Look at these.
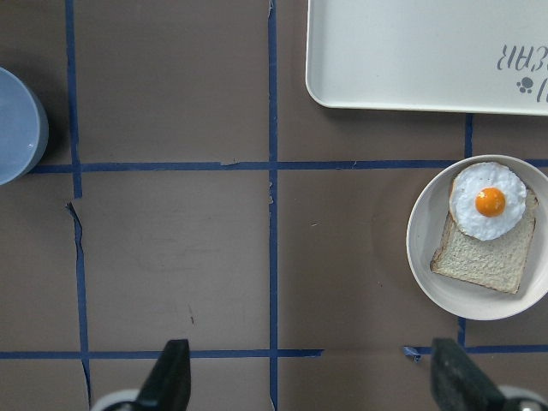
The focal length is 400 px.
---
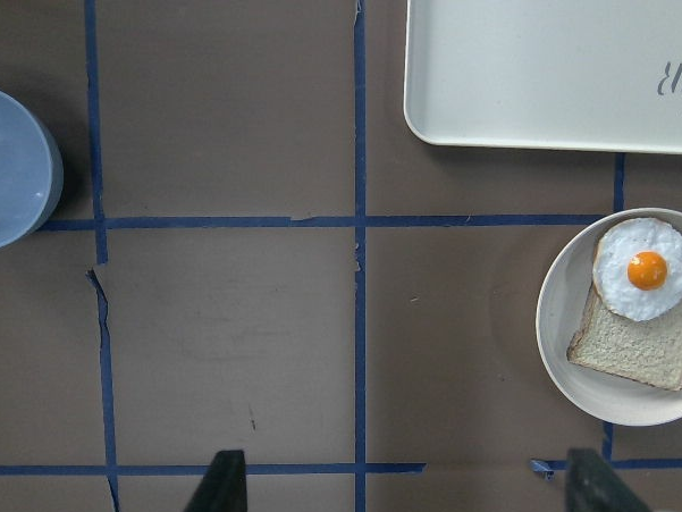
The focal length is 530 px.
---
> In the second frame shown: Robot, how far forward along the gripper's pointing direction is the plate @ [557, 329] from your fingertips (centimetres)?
32.9 cm
